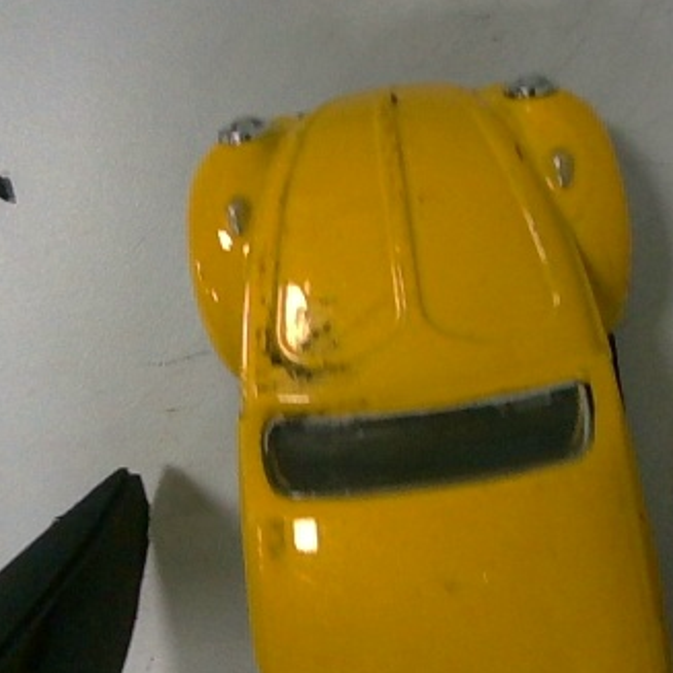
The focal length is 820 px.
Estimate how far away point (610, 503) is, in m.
0.074
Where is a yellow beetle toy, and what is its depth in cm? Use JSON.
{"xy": [412, 250], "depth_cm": 7.6}
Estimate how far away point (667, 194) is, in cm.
10.1
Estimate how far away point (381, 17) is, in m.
0.102
